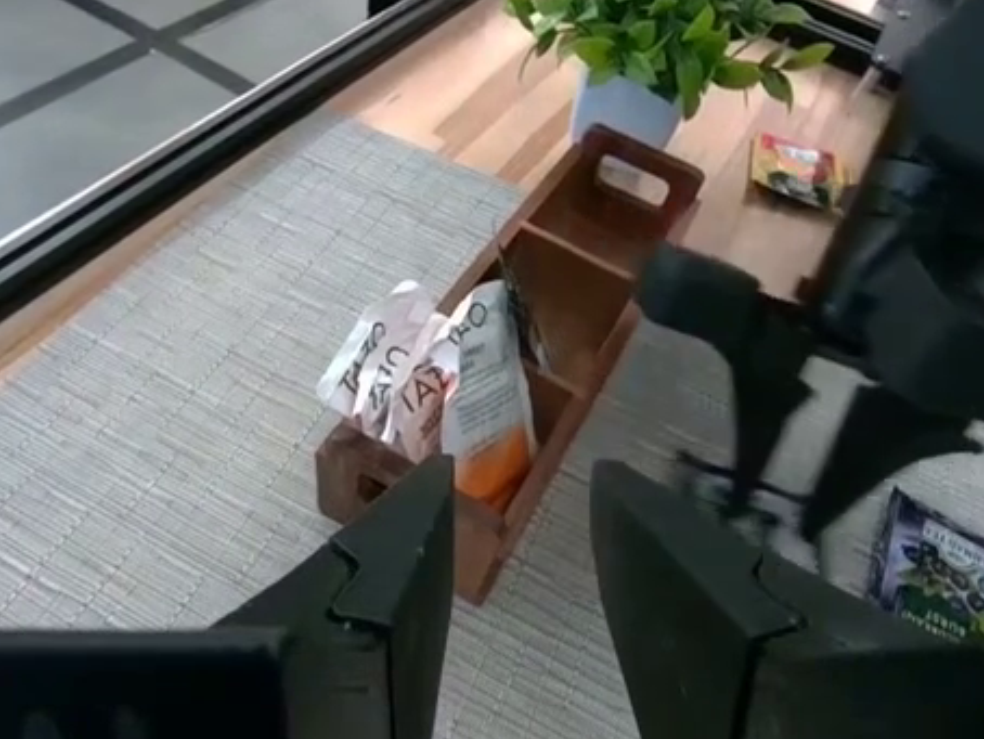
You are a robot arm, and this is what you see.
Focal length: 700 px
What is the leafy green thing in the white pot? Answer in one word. Plant
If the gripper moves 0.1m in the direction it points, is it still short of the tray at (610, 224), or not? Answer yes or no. Yes
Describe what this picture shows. Black robot grippers are near a wooden caddy holding several packets, set on a grey woven mat with a leafy green plant in a white pot behind it.
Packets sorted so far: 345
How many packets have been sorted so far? 345 packets
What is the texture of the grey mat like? It has a woven, streaky texture made of fine lines.
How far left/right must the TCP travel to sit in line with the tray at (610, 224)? 0.070m to the right
